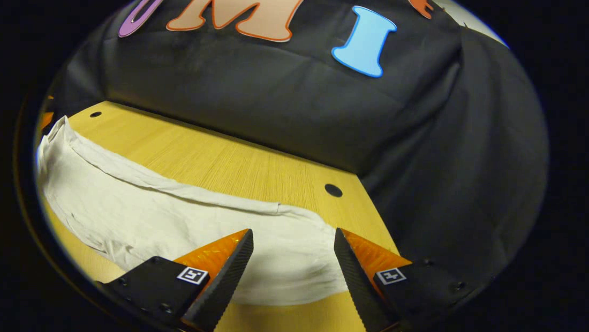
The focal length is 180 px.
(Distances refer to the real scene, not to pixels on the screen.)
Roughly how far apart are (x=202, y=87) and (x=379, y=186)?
77.0 centimetres

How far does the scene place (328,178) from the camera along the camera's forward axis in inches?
20.08

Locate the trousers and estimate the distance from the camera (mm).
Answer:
[176, 221], 183 mm

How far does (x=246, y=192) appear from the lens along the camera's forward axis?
316 millimetres

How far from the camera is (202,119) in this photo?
17.38 inches

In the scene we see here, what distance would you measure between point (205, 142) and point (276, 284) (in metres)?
0.39

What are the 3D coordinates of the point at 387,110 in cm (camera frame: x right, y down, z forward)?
(31.2, -20.9, 48.9)

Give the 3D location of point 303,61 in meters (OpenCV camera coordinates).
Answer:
(0.023, -0.308, 0.373)

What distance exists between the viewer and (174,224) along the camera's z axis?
0.18m

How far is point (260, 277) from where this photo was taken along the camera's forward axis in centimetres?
17.1

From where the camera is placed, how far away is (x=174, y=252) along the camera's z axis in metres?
0.14

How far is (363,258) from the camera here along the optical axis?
90 mm

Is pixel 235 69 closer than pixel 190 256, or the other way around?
pixel 190 256

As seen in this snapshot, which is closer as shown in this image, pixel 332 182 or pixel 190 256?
pixel 190 256

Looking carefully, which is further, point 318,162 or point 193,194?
point 318,162

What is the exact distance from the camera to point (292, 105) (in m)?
0.46

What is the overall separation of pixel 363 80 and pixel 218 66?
1.366 feet

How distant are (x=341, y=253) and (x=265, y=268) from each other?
0.13 meters
